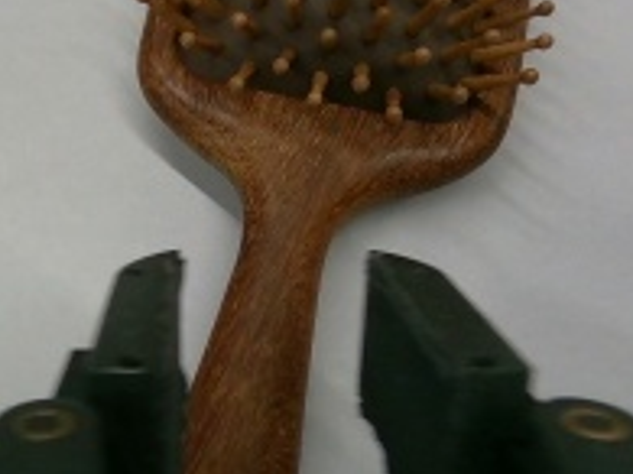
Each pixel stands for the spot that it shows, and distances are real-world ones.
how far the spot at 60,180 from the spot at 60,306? 3.1 centimeters
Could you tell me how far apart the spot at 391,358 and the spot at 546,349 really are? 7.8 centimeters
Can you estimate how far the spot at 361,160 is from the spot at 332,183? 0.8 centimeters
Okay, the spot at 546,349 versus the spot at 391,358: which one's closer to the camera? the spot at 391,358
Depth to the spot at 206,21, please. 15.6 centimeters
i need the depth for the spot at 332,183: 14.2 centimeters
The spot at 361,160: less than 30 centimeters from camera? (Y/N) Y
